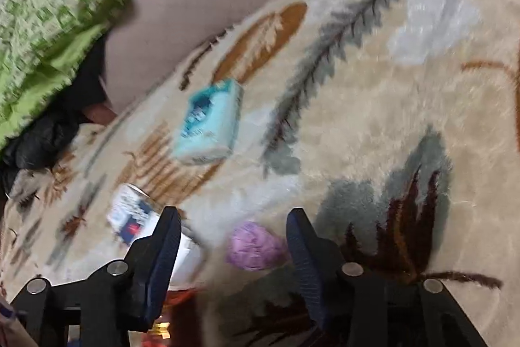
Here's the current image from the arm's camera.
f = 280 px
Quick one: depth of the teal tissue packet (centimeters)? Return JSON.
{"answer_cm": 23.1}
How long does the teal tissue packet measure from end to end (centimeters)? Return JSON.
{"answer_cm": 8.0}
